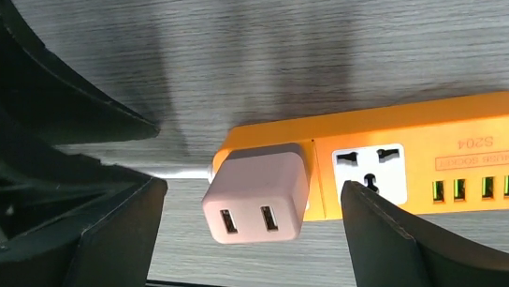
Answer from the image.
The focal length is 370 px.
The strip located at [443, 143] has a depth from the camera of 167 mm.
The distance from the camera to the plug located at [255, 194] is 147 mm.
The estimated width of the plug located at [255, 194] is 48 mm.
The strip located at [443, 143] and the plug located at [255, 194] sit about 91 mm from each other.
